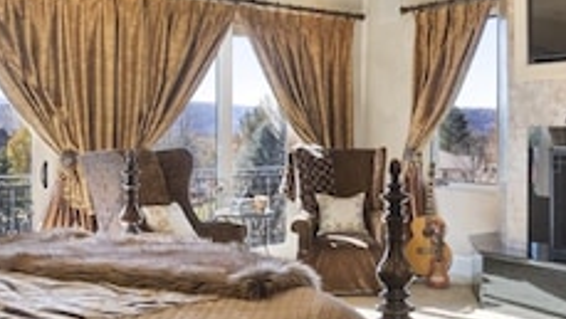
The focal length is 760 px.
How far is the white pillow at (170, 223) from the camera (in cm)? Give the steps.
Opposite edges: (141, 207), (199, 238)
True size: about 45.4 cm
Apparent size = sqrt((199 - 141)^2 + (238 - 207)^2) = 66 px
Depth = focal length * true size / apparent size = 760 * 45.4 / 66 = 522.8 cm
